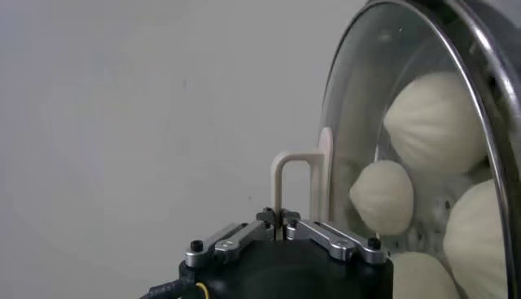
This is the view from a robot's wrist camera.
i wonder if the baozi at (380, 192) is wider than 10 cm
no
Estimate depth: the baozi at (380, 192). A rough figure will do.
about 0.26 m
